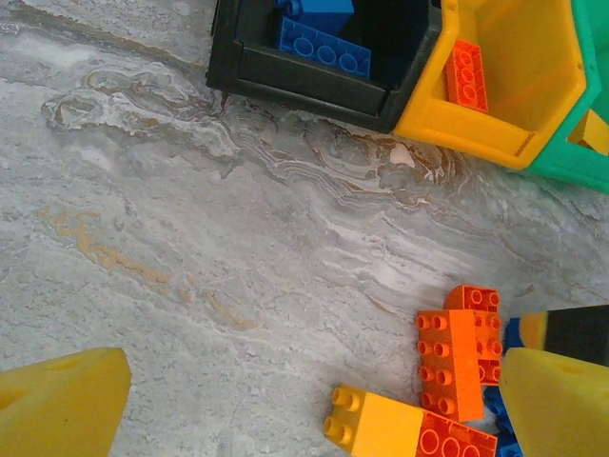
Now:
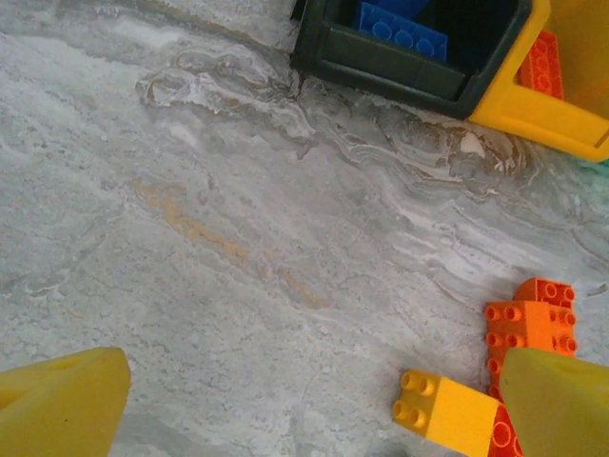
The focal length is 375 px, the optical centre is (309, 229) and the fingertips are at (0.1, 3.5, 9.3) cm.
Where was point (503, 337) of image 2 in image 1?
[432, 345]
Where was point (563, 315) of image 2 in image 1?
[489, 320]
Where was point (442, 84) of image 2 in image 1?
[363, 99]
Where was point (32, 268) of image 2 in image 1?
out of view
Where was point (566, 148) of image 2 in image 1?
[489, 157]
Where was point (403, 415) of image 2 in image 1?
[333, 432]
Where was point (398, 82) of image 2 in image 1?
[318, 98]
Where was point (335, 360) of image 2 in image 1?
[264, 381]
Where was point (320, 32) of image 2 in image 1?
[233, 51]
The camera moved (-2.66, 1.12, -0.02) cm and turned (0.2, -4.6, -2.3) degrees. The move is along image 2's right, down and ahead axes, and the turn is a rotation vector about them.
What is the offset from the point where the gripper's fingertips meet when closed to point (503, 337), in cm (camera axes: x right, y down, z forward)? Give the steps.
Match in image 1: (432, 345)
Lens distortion: small
With the camera's turn undone = (432, 345) rotated by (-0.2, 4.6, 2.3) degrees = (461, 356)
Shift in x = 461 - 503 = -42 px
Pixels from centre = 461 - 309 = 152 px
Depth = (focal length × move right - pixels from centre × move ahead) / shift = (375 × (-2.66) - 152 × (-0.02)) / (-42) = (-997.5 - (-3.04)) / (-42) = -994.46 / (-42) = 23.7 cm
Right of the camera ≈ 12.5 cm
Down from the camera ≈ 6.9 cm
From the fingertips = (right, down, depth) - fingertips = (12.5, 6.9, 23.7) - (0.1, 3.5, 9.3) = (12.4, 3.4, 14.4) cm
Between the fingers? no
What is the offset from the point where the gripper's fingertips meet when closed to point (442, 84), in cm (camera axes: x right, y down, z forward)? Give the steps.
Match in image 1: (363, 99)
Lens distortion: small
With the camera's turn undone = (363, 99) rotated by (-0.2, 4.6, 2.3) degrees = (399, 101)
Shift in x = 399 - 442 = -43 px
Pixels from centre = 399 - 309 = 90 px
Depth = (focal length × move right - pixels from centre × move ahead) / shift = (375 × (-2.66) - 90 × (-0.02)) / (-43) = (-997.5 - (-1.8)) / (-43) = -995.7 / (-43) = 23.2 cm
Right of the camera = (x - centre x) × depth / focal length = (442 - 309) × 23.2 / 375 = 8.2 cm
Down from the camera = (y - centre y) × depth / focal length = (84 - 229) × 23.2 / 375 = -9.0 cm
From the fingertips = (right, down, depth) - fingertips = (8.2, -9.0, 23.2) - (0.1, 3.5, 9.3) = (8.1, -12.5, 13.9) cm
Between the fingers? no
